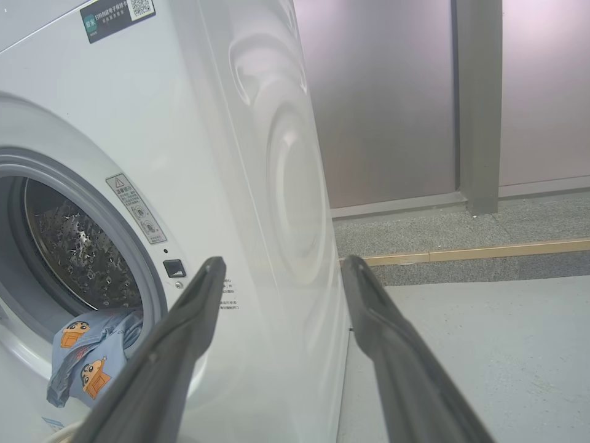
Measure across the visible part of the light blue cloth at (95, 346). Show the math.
Real span ≈ 14.4 cm
Edges: (88, 405), (100, 311)
Span in the image = √((100 - 88)² + (405 - 311)²) = 95 px
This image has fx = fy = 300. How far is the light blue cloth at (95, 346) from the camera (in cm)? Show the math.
Distance = focal length · real span / span in the image = 300 · 14.4 / 95 = 45.5 cm
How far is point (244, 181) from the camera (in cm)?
30.2
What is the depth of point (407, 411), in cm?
6.4
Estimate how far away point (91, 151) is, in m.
0.30
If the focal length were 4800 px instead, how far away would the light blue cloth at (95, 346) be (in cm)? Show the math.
Distance = focal length · real span / span in the image = 4800 · 14.4 / 95 = 727.6 cm
